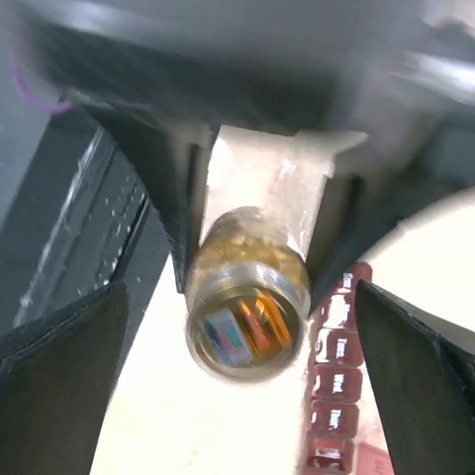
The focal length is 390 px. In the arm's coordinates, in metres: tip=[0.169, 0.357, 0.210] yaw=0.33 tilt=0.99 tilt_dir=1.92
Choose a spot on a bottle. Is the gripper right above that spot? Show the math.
Bottle: pixel (248, 301)
Spot straight below the gripper: (240, 290)
Offset right in the picture ~ 0.004 m
Offset up in the picture ~ -0.004 m
Picture right, in the arm's axes = (cos(yaw), sin(yaw)) = (cos(0.33), sin(0.33)) = (0.946, 0.324)
Picture up, in the arm's axes = (-sin(yaw), cos(yaw)) = (-0.324, 0.946)
Move = offset right * picture right + offset up * picture up = 0.004 * (0.946, 0.324) + (-0.004) * (-0.324, 0.946) = (0.005, -0.002) m
Target = tip + move = (0.169, 0.357) + (0.005, -0.002) = (0.174, 0.355) m
Distance to move = sqrt(0.005**2 + (-0.002)**2) = 0.005 m
Lined up (within 0.02 m)? 0.005 < 0.02, so yes
